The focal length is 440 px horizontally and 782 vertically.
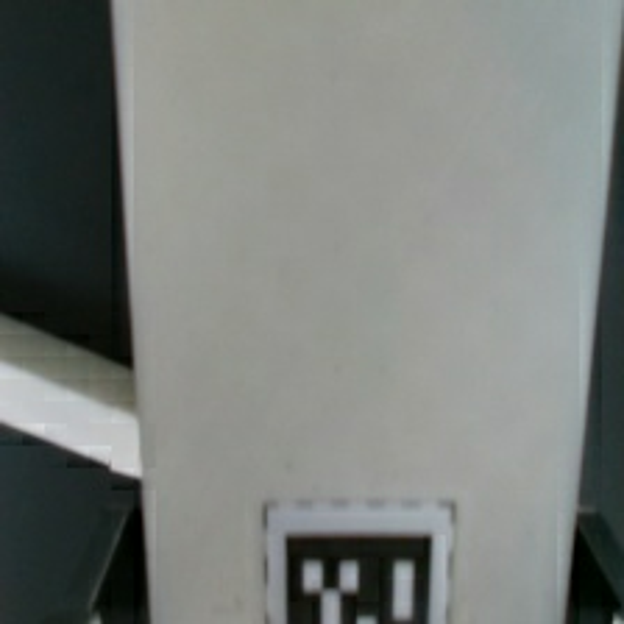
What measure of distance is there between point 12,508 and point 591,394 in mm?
367

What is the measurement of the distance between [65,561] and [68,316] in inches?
3.78

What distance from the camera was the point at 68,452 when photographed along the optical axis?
27.1 centimetres

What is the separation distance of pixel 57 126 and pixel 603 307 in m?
0.319

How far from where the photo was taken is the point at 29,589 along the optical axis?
0.951 ft

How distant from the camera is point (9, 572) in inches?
11.32

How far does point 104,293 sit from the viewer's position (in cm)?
25.4

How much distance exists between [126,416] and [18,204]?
9.3 centimetres

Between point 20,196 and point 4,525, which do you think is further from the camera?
point 4,525

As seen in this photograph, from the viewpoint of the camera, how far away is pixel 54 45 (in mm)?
233

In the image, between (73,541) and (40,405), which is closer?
(40,405)

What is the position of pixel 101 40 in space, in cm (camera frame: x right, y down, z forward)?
(-11.3, -7.9, 23.3)

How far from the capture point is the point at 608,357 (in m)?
0.270

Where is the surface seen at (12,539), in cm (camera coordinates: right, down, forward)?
(-19.6, 8.4, 28.3)

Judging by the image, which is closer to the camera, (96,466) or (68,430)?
(68,430)

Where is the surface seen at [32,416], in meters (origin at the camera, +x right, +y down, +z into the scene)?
(-0.154, 0.033, 0.239)

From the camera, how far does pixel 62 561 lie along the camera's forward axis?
11.23 inches

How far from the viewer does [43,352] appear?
0.248 meters

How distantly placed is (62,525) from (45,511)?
0.44 inches

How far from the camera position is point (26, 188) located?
0.803 ft
